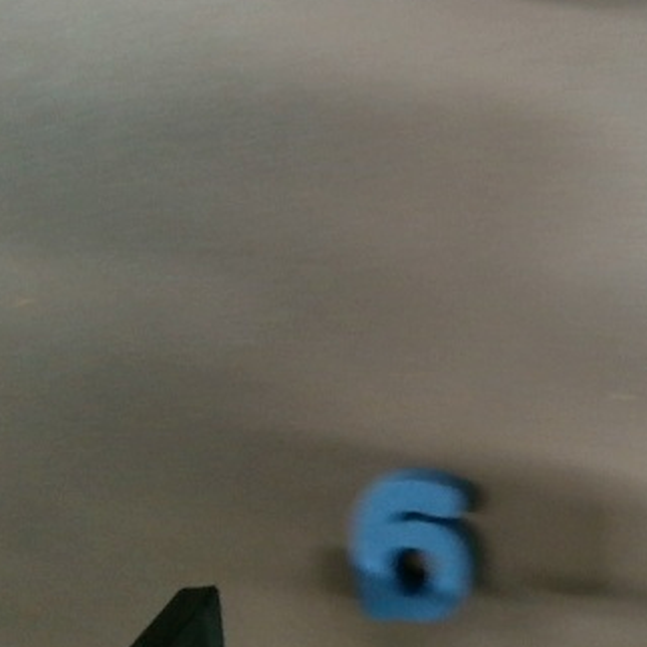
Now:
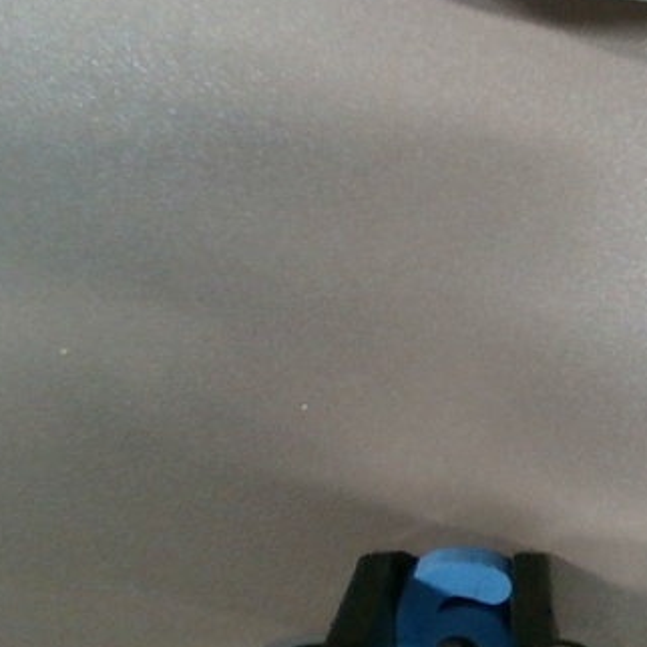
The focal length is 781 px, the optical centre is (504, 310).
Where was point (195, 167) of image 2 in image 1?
[138, 125]
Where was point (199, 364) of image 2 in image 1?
[155, 304]
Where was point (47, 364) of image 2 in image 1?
[21, 311]
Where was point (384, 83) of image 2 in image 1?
[301, 37]
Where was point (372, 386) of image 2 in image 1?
[310, 317]
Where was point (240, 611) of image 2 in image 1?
[207, 526]
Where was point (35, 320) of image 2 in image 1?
[7, 272]
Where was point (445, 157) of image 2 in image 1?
[360, 103]
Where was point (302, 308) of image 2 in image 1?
[242, 248]
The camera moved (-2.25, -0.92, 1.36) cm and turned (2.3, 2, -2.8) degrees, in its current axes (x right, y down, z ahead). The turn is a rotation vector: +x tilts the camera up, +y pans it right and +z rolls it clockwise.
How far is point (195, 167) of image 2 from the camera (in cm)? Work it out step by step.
In image 1: (138, 125)
Lens distortion: small
With the camera's turn undone = (138, 125) rotated by (-2.3, -2, 2.8) degrees = (117, 137)
Disparity in x = 117 - 195 = -78 px
Pixels from centre = 117 - 504 = -387 px
Depth = (focal length * move right - pixels from centre * move ahead) / disparity = (781 * (-2.25) - (-387) * 1.36) / (-78) = (-1757.25 - (-526.32)) / (-78) = -1230.93 / (-78) = 15.8 cm
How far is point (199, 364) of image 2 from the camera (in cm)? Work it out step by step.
In image 1: (155, 304)
Lens distortion: small
With the camera's turn undone = (155, 304) rotated by (-2.3, -2, 2.8) degrees = (122, 318)
Disparity in x = 122 - 199 = -77 px
Pixels from centre = 122 - 504 = -382 px
Depth = (focal length * move right - pixels from centre * move ahead) / disparity = (781 * (-2.25) - (-382) * 1.36) / (-77) = (-1757.25 - (-519.52)) / (-77) = -1237.73 / (-77) = 16.1 cm
